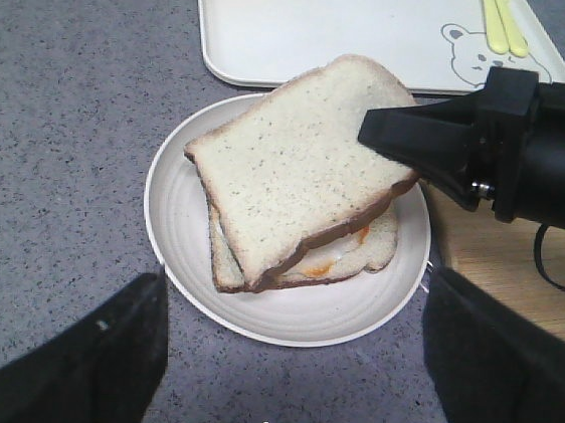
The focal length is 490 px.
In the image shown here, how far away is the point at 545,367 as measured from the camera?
0.070m

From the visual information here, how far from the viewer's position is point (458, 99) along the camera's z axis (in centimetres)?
25.3

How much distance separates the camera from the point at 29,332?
0.945 ft

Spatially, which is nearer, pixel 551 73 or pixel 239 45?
pixel 239 45

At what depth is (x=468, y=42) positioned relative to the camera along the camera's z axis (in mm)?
508

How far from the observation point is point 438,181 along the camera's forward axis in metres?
0.266

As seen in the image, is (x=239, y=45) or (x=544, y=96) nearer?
(x=544, y=96)

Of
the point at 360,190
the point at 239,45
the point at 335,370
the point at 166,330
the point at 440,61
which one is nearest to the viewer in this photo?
the point at 166,330

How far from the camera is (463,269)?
1.147ft

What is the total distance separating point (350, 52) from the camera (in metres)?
0.465

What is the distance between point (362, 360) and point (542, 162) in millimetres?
164

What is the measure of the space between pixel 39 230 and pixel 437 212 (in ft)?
0.908

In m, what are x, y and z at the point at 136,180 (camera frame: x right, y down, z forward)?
(-0.103, -0.022, 0.351)

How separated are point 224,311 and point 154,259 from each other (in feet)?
0.199

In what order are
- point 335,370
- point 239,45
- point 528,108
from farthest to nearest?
point 239,45
point 335,370
point 528,108

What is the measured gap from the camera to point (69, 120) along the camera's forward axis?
367 mm

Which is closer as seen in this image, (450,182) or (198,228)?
(450,182)

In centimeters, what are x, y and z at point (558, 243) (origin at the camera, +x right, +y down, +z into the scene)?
(21.2, 2.5, 37.8)

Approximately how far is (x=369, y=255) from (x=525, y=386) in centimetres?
26.5

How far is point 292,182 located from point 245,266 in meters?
0.056

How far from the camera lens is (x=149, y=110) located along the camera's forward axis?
1.266 ft

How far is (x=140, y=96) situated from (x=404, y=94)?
20.9 cm

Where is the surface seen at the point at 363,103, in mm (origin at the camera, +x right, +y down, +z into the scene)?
(50, -66, 300)
